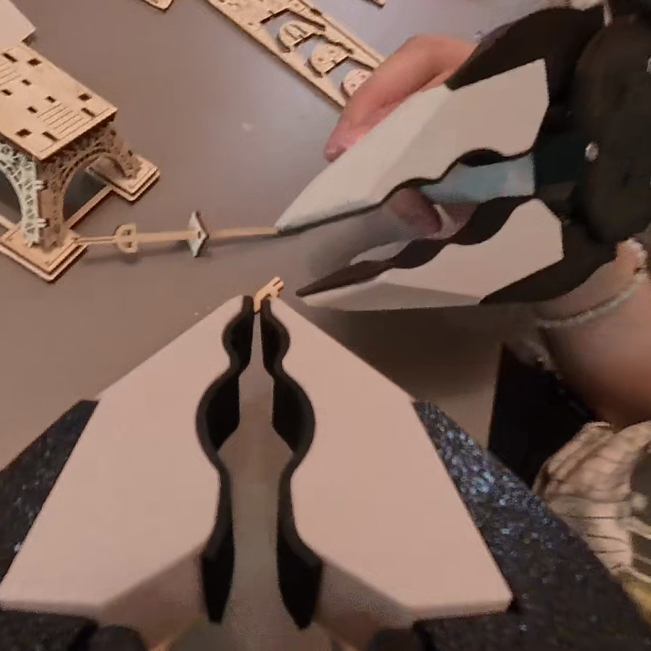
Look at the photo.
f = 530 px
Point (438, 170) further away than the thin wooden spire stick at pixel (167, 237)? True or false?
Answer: false
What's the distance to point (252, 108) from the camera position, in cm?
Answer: I'd say 31.9 centimeters.
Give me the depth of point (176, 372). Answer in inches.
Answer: It's roughly 4.0 inches from the lens.
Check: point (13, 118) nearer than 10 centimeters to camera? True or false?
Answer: false
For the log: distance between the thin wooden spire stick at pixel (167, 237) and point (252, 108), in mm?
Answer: Roughly 131 millimeters in a straight line.
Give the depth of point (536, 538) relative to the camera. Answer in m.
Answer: Estimated at 0.075 meters.
